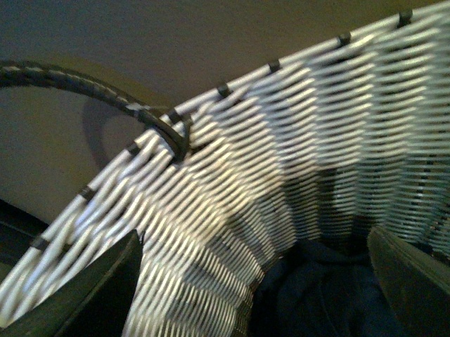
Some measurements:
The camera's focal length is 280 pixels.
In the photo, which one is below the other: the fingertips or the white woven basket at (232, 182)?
the fingertips

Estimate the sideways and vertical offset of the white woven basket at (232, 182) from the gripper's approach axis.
left: 0.1 inches, then down: 2.1 inches

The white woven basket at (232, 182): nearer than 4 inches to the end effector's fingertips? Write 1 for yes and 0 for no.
0

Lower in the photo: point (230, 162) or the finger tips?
the finger tips

